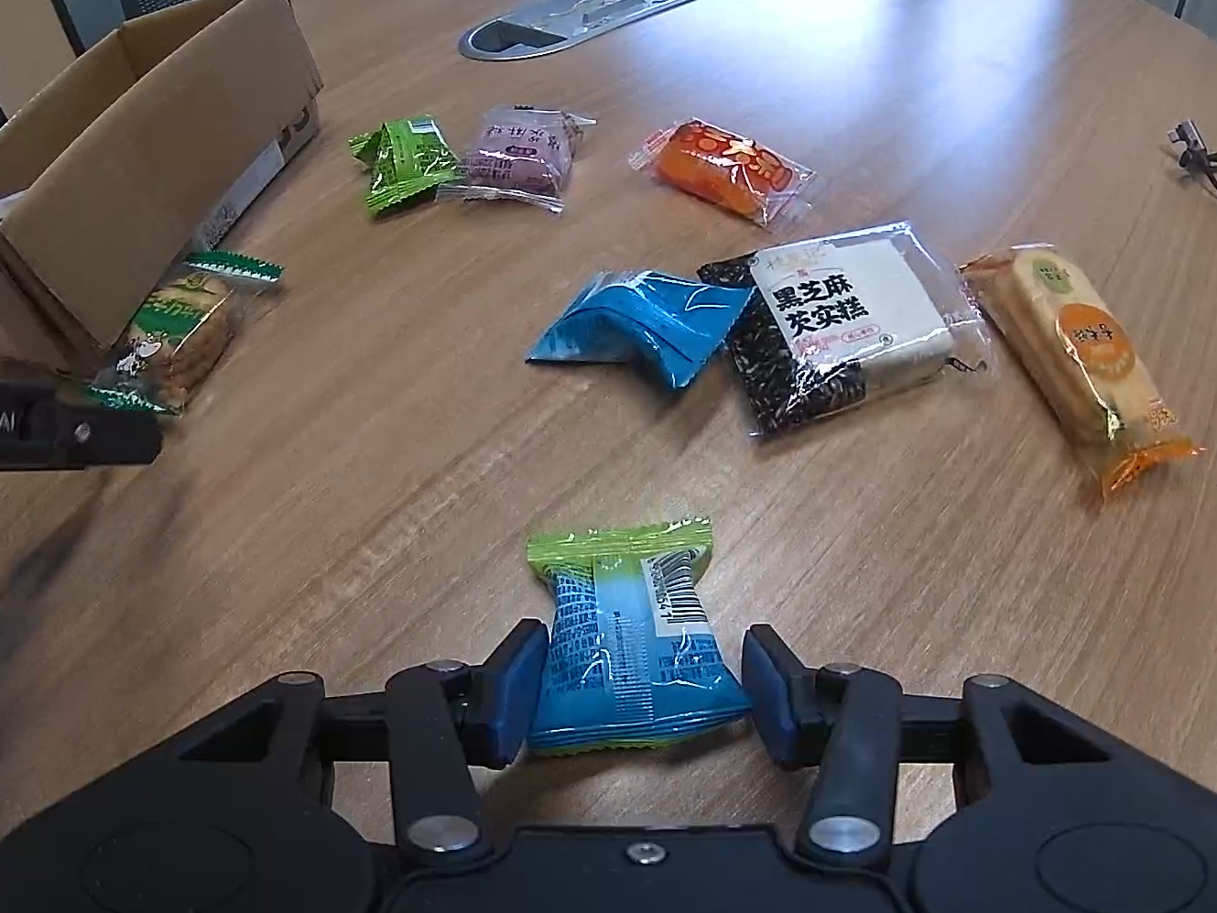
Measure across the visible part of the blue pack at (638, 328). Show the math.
Actual size ≈ 3.0 cm
Edge pixels: (633, 364), (648, 271)
Size in pixels = √((648 − 633)² + (364 − 271)²) = 94 px
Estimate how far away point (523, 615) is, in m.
0.180
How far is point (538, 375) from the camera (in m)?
0.223
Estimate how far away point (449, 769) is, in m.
0.068
